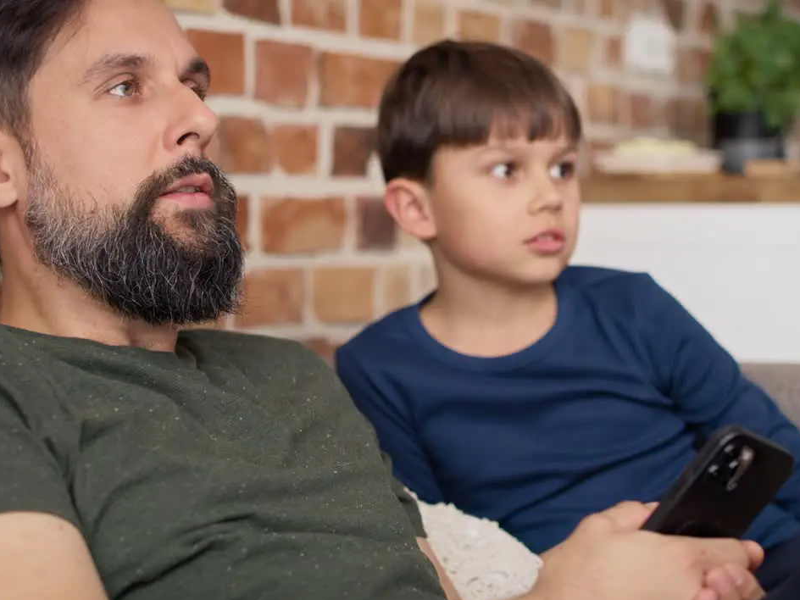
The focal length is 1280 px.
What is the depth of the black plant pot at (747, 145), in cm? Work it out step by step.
Opposite edges: (712, 141), (783, 141)
Real span ≈ 15.5 cm
Span in pixels = 783 - 712 = 71 px
Depth = focal length × real span / span in pixels = 1280 × 15.5 / 71 = 279.4 cm
